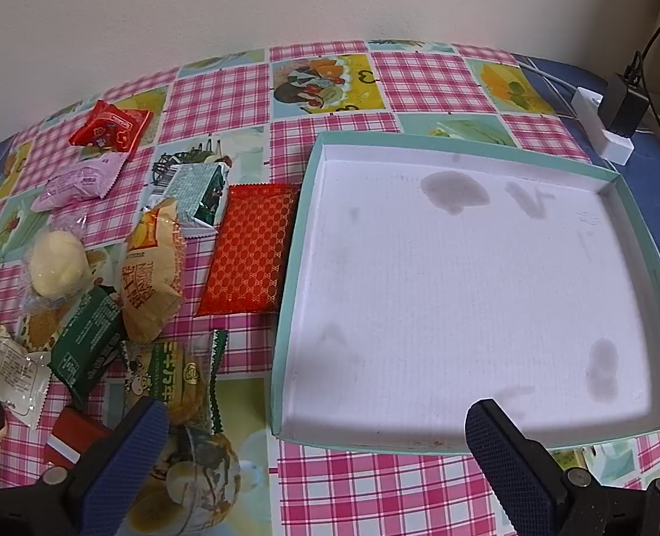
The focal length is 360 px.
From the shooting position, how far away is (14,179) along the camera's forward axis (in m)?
0.34

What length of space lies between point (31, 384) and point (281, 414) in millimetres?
195

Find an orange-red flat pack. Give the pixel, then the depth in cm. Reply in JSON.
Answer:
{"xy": [250, 248], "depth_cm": 23.7}

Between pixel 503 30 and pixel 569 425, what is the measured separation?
1.631 feet

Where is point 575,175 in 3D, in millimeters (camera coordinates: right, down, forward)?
(214, -84, 252)

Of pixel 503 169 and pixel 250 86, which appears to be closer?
pixel 503 169

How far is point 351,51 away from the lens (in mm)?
380

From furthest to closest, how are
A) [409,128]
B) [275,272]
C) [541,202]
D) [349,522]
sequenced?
[409,128], [541,202], [275,272], [349,522]

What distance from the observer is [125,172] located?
30.8cm

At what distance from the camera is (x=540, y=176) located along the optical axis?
0.859ft

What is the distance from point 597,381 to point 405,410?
0.14 metres

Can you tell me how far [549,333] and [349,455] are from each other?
0.492 feet

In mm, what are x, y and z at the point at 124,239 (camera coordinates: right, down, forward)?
(-170, -26, 262)

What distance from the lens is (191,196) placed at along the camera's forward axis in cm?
24.6

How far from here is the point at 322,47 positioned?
389 mm

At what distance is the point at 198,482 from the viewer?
0.17 m

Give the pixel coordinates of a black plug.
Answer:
[611, 117]

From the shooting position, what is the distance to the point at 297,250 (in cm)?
21.9

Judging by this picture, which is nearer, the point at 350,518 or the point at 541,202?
the point at 350,518
